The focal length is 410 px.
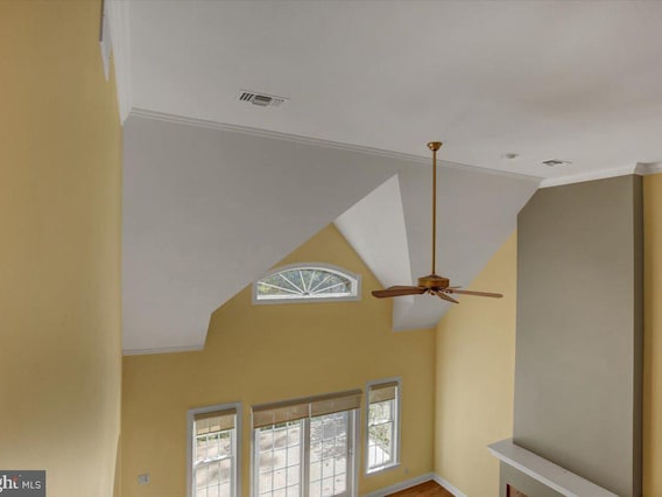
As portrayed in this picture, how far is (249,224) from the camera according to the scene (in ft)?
11.5

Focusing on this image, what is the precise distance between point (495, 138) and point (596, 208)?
6.47ft

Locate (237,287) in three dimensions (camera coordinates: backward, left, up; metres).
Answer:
(-4.06, 0.92, -0.38)

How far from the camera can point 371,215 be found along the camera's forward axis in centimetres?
453

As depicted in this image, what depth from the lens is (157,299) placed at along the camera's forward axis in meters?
3.87

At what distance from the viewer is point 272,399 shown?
17.6ft

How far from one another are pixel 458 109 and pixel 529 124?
61 cm

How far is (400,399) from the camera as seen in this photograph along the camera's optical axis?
631 centimetres

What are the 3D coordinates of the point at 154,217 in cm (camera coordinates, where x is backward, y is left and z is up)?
(-314, 134, 23)

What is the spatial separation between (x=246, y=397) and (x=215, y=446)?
677 mm

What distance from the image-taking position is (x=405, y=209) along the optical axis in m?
4.07

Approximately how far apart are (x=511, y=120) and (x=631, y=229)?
223 centimetres

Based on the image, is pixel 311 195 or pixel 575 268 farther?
pixel 575 268

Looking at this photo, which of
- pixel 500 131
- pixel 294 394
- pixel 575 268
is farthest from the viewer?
pixel 294 394

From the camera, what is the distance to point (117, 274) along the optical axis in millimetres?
2858

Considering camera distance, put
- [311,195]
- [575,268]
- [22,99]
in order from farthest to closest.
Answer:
[575,268], [311,195], [22,99]

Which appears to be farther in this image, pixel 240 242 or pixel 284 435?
pixel 284 435

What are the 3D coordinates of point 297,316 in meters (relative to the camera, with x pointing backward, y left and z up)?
(-5.48, 0.44, -0.91)

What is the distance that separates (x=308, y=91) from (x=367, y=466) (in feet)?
18.4

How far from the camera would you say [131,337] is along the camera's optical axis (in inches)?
171

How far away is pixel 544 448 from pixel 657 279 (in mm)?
2297

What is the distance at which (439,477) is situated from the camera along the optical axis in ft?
21.4

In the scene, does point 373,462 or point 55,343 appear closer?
point 55,343
